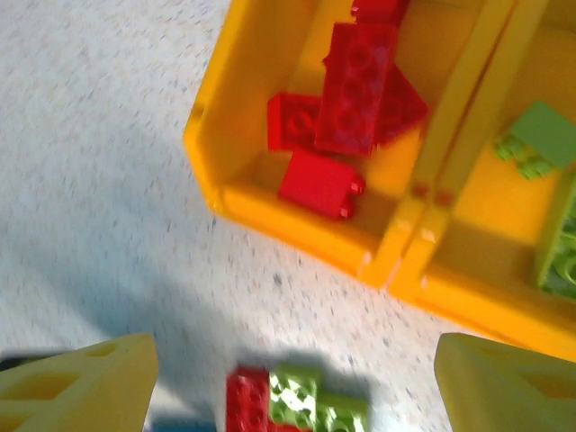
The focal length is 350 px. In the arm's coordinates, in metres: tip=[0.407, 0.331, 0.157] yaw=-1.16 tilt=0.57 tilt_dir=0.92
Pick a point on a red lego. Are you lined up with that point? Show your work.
Red lego: at (319, 184)
Where the gripper would land: (359, 279)
Gap right in the image ≈ -0.018 m
Gap up in the image ≈ 0.059 m
Image right, in the arm's axes = (cos(yaw), sin(yaw)) = (cos(-1.16), sin(-1.16)) = (0.399, -0.917)
Image up, in the arm's axes = (-sin(yaw), cos(yaw)) = (0.917, 0.399)
Move = gap right * image right + gap up * image up = -0.018 * (0.399, -0.917) + 0.059 * (0.917, 0.399) = (0.047, 0.040) m
Goal = tip + move = (0.407, 0.331) + (0.047, 0.040) = (0.454, 0.371) m
Distance to move = sqrt(0.047^2 + 0.040^2) = 0.062 m
Lined up (within 0.02 m)? 0.062 >= 0.02, so no
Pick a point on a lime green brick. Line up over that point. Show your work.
Lime green brick: at (340, 413)
Where the gripper would land: (359, 279)
Gap right in the image ≈ -0.011 m
Gap up in the image ≈ -0.079 m
Image right, in the arm's axes = (cos(yaw), sin(yaw)) = (cos(-1.16), sin(-1.16)) = (0.399, -0.917)
Image up, in the arm's axes = (-sin(yaw), cos(yaw)) = (0.917, 0.399)
Move = gap right * image right + gap up * image up = -0.011 * (0.399, -0.917) + (-0.079) * (0.917, 0.399) = (-0.077, -0.021) m
Goal = tip + move = (0.407, 0.331) + (-0.077, -0.021) = (0.330, 0.310) m
Distance to move = sqrt((-0.077)^2 + (-0.021)^2) = 0.080 m
Lined up before the move (within 0.02 m)? 0.080 >= 0.02, so no
